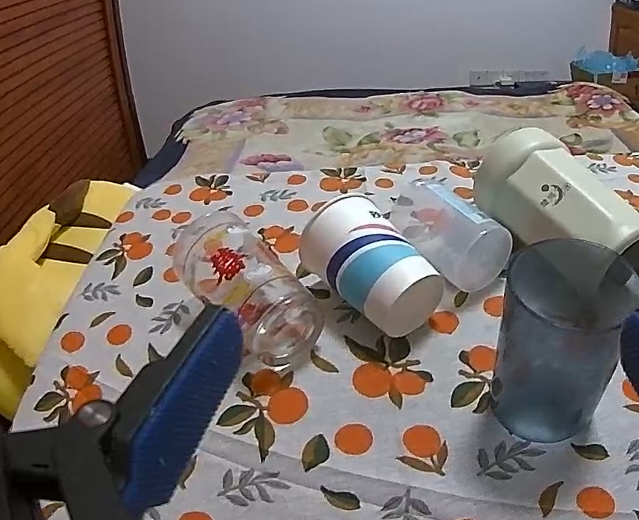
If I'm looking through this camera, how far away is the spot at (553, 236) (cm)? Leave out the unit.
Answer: 30.4
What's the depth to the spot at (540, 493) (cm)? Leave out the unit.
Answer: 21.0
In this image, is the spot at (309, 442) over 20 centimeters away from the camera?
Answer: yes
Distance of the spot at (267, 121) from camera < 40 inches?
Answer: no
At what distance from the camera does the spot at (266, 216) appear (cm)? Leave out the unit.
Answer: 45.1
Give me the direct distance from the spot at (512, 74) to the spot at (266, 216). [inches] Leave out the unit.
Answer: 84.4
